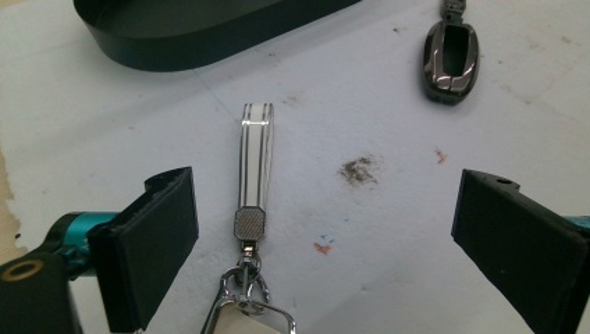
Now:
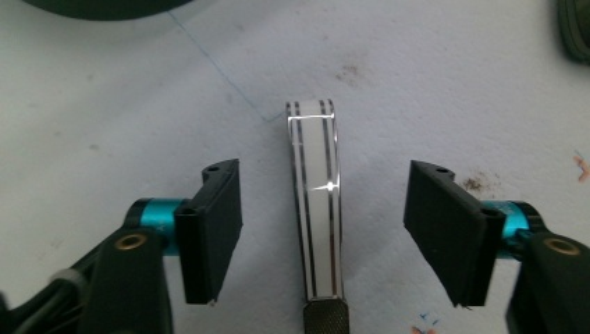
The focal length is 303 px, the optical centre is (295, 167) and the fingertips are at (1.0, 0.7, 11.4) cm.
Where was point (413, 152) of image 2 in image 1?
[326, 141]
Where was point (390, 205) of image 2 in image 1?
[307, 168]
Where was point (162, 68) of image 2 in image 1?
[181, 94]
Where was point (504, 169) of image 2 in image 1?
[386, 153]
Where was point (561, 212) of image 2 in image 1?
[425, 180]
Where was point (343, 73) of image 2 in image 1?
[287, 100]
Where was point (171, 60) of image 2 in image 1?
[188, 90]
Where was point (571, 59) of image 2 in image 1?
[430, 99]
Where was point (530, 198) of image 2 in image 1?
[404, 171]
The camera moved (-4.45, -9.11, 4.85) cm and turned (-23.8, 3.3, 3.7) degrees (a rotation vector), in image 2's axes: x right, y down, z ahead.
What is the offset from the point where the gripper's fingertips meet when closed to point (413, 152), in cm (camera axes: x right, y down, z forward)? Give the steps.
In image 1: (326, 141)
Lens distortion: small
With the camera's turn undone = (326, 141) rotated by (23.8, -3.3, -3.7) degrees = (305, 0)
Shift in y = 0 - 152 = -152 px
Pixels from centre = 0 - 167 = -167 px
Depth = (focal length × move down - pixels from centre × move ahead) / shift = (303 × (-9.11) - (-167) × 4.85) / (-152) = (-2760.33 - (-809.95)) / (-152) = -1950.38 / (-152) = 12.8 cm
Right of the camera = (x - centre x) × depth / focal length = (413 - 295) × 12.8 / 303 = 5.0 cm
Down from the camera = (y - centre y) × depth / focal length = (152 - 167) × 12.8 / 303 = -0.6 cm
Offset = (right, down, depth) - fingertips = (5.0, -0.6, 12.8) - (1.0, 0.7, 11.4) = (4.0, -1.3, 1.4) cm
If I closed now, would that point be between the fingertips? no
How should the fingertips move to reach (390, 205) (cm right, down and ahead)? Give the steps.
In image 1: (307, 168)
Lens distortion: small
With the camera's turn undone = (307, 168) rotated by (23.8, -3.3, -3.7) degrees = (285, 34)
Shift in y = 34 - 205 = -171 px
Pixels from centre = 34 - 167 = -133 px
Depth = (focal length × move down - pixels from centre × move ahead) / shift = (303 × (-9.11) - (-133) × 4.85) / (-171) = (-2760.33 - (-645.05)) / (-171) = -2115.28 / (-171) = 12.4 cm
Right of the camera = (x - centre x) × depth / focal length = (390 - 295) × 12.4 / 303 = 3.9 cm
Down from the camera = (y - centre y) × depth / focal length = (205 - 167) × 12.4 / 303 = 1.6 cm
Offset = (right, down, depth) - fingertips = (3.9, 1.6, 12.4) - (1.0, 0.7, 11.4) = (2.9, 0.9, 1.0) cm
If I closed now, would that point be between the fingertips? maybe
